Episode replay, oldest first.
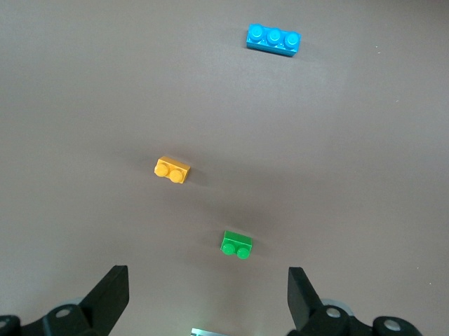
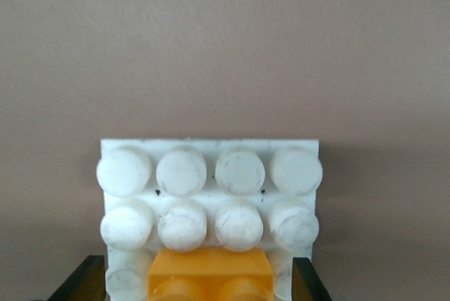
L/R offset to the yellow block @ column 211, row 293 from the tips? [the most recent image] About 0.6 centimetres right.
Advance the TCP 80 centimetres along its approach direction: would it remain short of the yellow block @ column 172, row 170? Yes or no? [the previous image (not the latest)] No.
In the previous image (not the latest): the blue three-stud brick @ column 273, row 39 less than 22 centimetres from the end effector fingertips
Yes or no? No.
